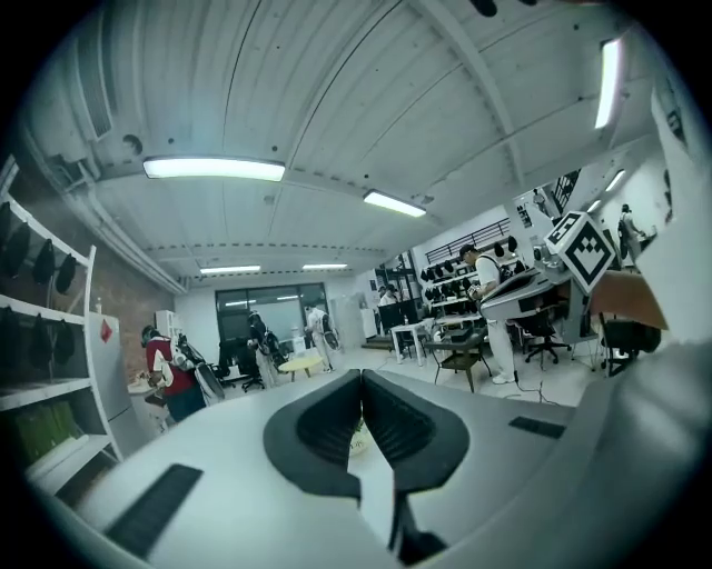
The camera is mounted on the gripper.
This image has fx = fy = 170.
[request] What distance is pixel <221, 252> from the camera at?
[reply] 8.7 ft
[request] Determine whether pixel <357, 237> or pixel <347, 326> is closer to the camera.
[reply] pixel <357, 237>
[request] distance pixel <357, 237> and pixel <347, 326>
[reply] 9.7 ft
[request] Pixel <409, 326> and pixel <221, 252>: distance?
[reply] 12.5 ft
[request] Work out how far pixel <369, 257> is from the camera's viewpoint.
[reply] 15.3 ft
